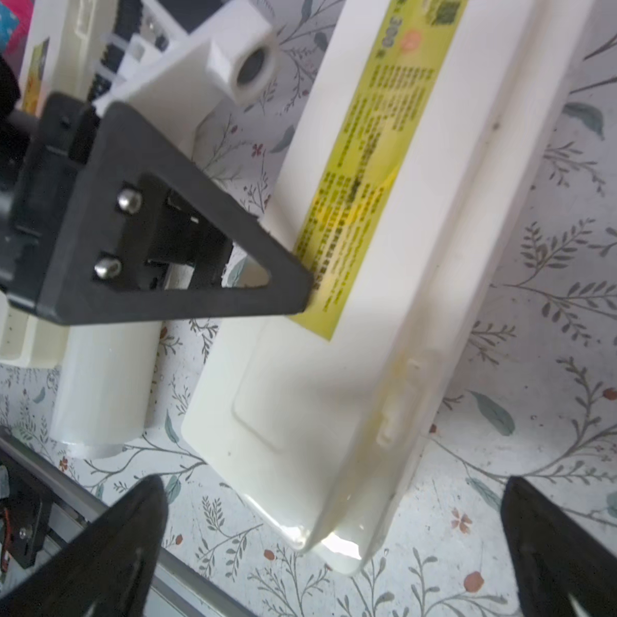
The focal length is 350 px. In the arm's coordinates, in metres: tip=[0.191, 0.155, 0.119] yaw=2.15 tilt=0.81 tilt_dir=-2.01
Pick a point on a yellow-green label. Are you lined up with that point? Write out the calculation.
Yellow-green label: at (416, 35)
Spot straight below the gripper: (434, 439)
Offset right in the image ≈ 0.022 m (as if seen from straight overhead; perspective puts the point's pixel left of the landing spot)
Offset up in the image ≈ 0.149 m
Image right, in the arm's axes = (cos(yaw), sin(yaw)) = (cos(2.15), sin(2.15)) = (-0.547, 0.837)
Image up, in the arm's axes = (-sin(yaw), cos(yaw)) = (-0.837, -0.547)
Move = offset right × image right + offset up × image up = 0.022 × (-0.547, 0.837) + 0.149 × (-0.837, -0.547) = (-0.137, -0.063) m
Goal = tip + move = (0.191, 0.155) + (-0.137, -0.063) = (0.054, 0.092) m
Distance to move = √((-0.137)² + (-0.063)²) = 0.151 m
Lined up (within 0.02 m)? 0.151 ≥ 0.02, so no
